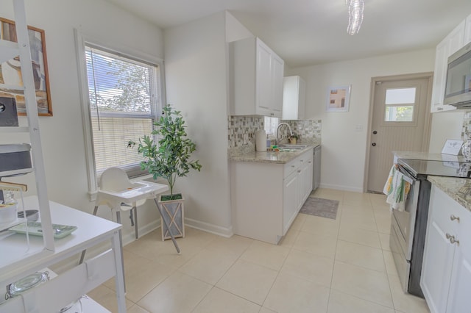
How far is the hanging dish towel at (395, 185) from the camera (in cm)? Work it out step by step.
Opposite edges: (394, 164), (402, 211)
Physical span ≈ 36.8 cm
Span in the image = √((402 - 394)² + (211 - 164)²) = 48 px
Focal length ≈ 220 px
Distance from the camera = focal length × physical span / span in the image = 220 × 36.8 / 48 = 168.7 cm
